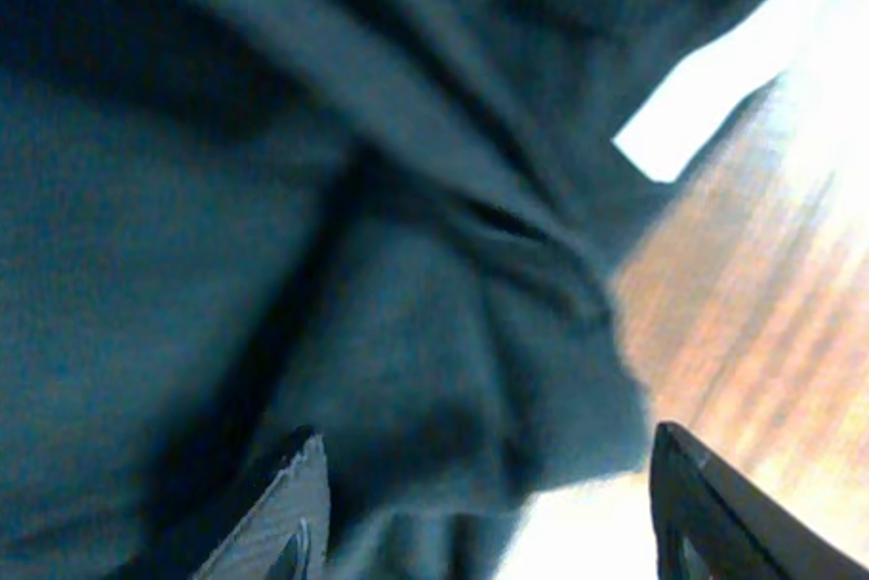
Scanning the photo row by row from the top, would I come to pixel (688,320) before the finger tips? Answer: yes
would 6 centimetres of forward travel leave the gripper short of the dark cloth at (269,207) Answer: no
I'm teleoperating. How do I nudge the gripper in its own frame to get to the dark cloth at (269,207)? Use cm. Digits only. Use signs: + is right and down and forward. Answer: -4.0, -2.7, 3.3
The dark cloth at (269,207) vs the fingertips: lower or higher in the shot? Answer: higher
